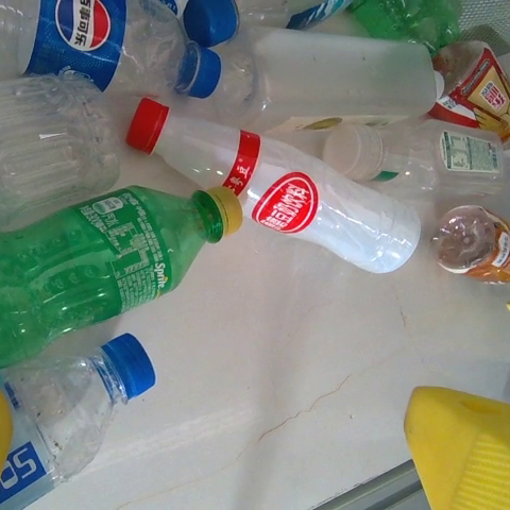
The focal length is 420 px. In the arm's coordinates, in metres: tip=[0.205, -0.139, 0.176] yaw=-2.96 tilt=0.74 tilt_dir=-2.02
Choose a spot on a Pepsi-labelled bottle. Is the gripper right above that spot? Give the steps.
Pepsi-labelled bottle: at (104, 32)
Where the gripper would land: (83, 356)
Gap right in the picture ≈ 0.000 m
Gap up in the picture ≈ 0.158 m
Picture right, in the arm's axes = (cos(yaw), sin(yaw)) = (cos(-2.96), sin(-2.96)) = (-0.984, -0.181)
Picture up, in the arm's axes = (-sin(yaw), cos(yaw)) = (0.181, -0.984)
Move = gap right · picture right + gap up · picture up = 0.000 · (-0.984, -0.181) + 0.158 · (0.181, -0.984) = (0.029, -0.155) m
New position = tip + move = (0.205, -0.139) + (0.029, -0.155) = (0.234, -0.294) m
Length of the move = √(0.029² + (-0.155)²) = 0.158 m
Lined up (within 0.02 m)? 0.158 ≥ 0.02, so no
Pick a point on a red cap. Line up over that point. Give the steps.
Red cap: at (147, 125)
Where the gripper would land: (83, 356)
Gap right in the picture ≈ 0.035 m
Gap up in the picture ≈ 0.128 m
Picture right, in the arm's axes = (cos(yaw), sin(yaw)) = (cos(-2.96), sin(-2.96)) = (-0.984, -0.181)
Picture up, in the arm's axes = (-sin(yaw), cos(yaw)) = (0.181, -0.984)
Move = gap right · picture right + gap up · picture up = 0.035 · (-0.984, -0.181) + 0.128 · (0.181, -0.984) = (-0.011, -0.132) m
New position = tip + move = (0.205, -0.139) + (-0.011, -0.132) = (0.194, -0.271) m
Length of the move = √((-0.011)² + (-0.132)²) = 0.132 m
Lined up before the move (within 0.02 m)? 0.132 ≥ 0.02, so no
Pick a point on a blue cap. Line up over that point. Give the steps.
Blue cap: at (132, 366)
Where the gripper would land: (83, 356)
Gap right in the picture ≈ 0.022 m
Gap up in the picture ≈ -0.005 m
Picture right, in the arm's axes = (cos(yaw), sin(yaw)) = (cos(-2.96), sin(-2.96)) = (-0.984, -0.181)
Picture up, in the arm's axes = (-sin(yaw), cos(yaw)) = (0.181, -0.984)
Move = gap right · picture right + gap up · picture up = 0.022 · (-0.984, -0.181) + (-0.005) · (0.181, -0.984) = (-0.023, 0.001) m
New position = tip + move = (0.205, -0.139) + (-0.023, 0.001) = (0.182, -0.138) m
Length of the move = √((-0.023)² + 0.001²) = 0.023 m
Lined up before the move (within 0.02 m)? 0.023 ≥ 0.02, so no
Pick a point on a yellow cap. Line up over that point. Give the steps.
Yellow cap: at (230, 210)
Where the gripper would land: (83, 356)
Gap right in the picture ≈ 0.077 m
Gap up in the picture ≈ 0.077 m
Picture right, in the arm's axes = (cos(yaw), sin(yaw)) = (cos(-2.96), sin(-2.96)) = (-0.984, -0.181)
Picture up, in the arm's axes = (-sin(yaw), cos(yaw)) = (0.181, -0.984)
Move = gap right · picture right + gap up · picture up = 0.077 · (-0.984, -0.181) + 0.077 · (0.181, -0.984) = (-0.062, -0.090) m
New position = tip + move = (0.205, -0.139) + (-0.062, -0.090) = (0.143, -0.229) m
Length of the move = √((-0.062)² + (-0.090)²) = 0.109 m
Lined up before the move (within 0.02 m)? 0.109 ≥ 0.02, so no
